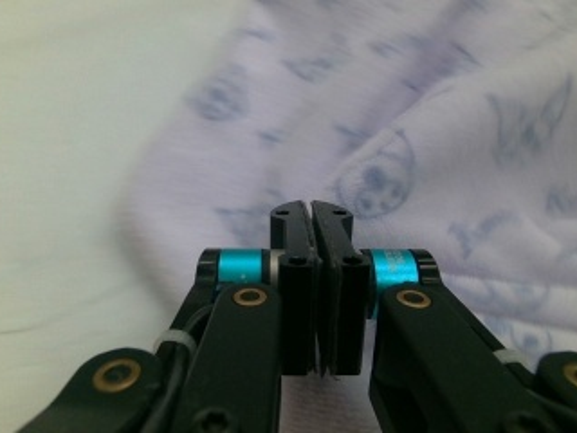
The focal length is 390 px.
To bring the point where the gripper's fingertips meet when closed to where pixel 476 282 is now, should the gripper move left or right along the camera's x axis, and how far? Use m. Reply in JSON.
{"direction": "right", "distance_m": 0.048}

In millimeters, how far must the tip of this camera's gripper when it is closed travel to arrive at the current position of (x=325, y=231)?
24

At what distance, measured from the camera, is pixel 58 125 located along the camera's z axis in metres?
0.168

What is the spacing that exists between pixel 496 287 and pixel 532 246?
19 mm

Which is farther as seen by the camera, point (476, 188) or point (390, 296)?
point (476, 188)

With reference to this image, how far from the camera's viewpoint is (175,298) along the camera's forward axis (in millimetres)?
121

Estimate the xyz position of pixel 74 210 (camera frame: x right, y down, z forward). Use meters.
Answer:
(-0.080, -0.002, 0.141)

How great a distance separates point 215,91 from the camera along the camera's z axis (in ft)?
0.612

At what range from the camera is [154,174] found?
6.05 inches

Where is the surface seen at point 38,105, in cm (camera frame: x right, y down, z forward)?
(-11.6, -5.2, 17.5)

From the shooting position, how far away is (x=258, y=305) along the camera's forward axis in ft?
0.228

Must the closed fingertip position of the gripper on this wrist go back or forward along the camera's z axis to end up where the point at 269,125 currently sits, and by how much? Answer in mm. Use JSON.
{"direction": "forward", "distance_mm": 59}

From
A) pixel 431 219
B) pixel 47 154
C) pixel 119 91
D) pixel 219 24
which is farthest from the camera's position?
pixel 219 24

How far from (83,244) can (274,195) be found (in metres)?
0.070

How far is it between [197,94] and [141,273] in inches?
3.76

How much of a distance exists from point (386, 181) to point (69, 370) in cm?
11.2

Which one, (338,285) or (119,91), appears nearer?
(338,285)

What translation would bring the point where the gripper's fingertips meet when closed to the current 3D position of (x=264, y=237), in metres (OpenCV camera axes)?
(-0.012, -0.001, 0.015)

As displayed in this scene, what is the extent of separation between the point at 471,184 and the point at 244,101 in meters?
0.105

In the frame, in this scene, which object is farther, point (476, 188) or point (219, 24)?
point (219, 24)

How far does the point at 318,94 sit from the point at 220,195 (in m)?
0.072

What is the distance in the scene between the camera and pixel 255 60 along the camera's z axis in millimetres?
201

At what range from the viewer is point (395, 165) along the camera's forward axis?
0.130m

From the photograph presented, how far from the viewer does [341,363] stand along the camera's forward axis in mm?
82

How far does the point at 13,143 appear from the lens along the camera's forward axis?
160mm

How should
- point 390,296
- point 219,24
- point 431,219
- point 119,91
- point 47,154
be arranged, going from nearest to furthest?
1. point 390,296
2. point 431,219
3. point 47,154
4. point 119,91
5. point 219,24

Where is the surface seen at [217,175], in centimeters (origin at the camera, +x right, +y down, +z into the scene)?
(-2.8, -1.6, 15.5)
